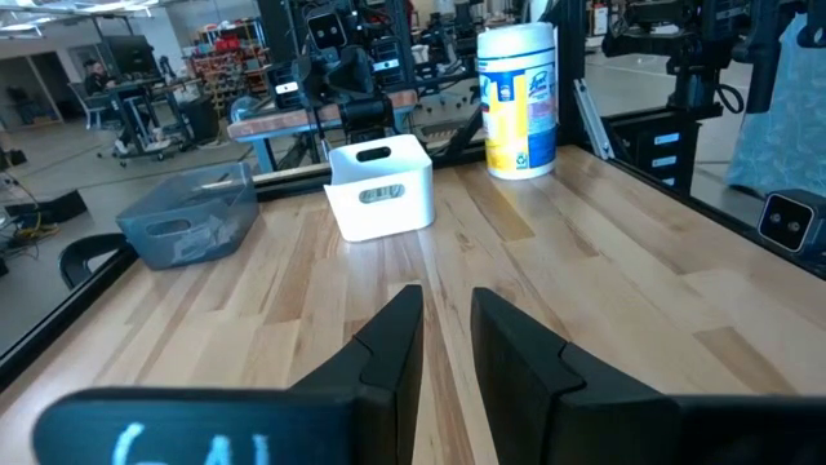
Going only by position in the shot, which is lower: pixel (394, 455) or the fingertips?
Pixel (394, 455).
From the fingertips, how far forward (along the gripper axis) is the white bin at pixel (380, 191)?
40.6 centimetres.
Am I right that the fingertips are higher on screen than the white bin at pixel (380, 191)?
No.
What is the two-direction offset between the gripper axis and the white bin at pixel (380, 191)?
Left: 5.6 centimetres, down: 6.9 centimetres.
